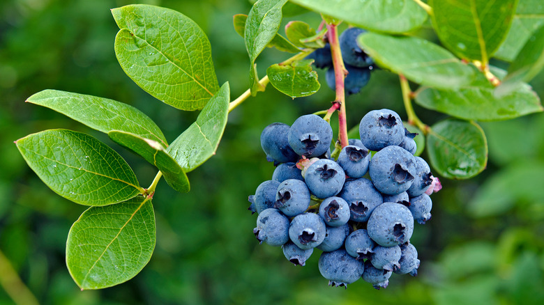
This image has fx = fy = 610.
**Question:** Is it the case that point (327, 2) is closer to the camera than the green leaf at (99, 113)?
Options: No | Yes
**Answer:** Yes

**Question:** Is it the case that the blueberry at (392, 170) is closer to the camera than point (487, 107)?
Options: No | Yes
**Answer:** Yes

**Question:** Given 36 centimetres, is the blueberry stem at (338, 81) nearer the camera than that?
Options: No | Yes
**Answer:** Yes

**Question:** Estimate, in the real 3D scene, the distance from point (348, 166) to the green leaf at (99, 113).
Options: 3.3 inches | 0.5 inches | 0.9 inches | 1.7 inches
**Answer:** 3.3 inches

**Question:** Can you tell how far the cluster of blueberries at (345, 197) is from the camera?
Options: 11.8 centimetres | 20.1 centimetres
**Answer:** 20.1 centimetres

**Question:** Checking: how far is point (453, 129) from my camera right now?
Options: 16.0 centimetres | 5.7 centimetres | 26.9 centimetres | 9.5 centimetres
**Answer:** 26.9 centimetres

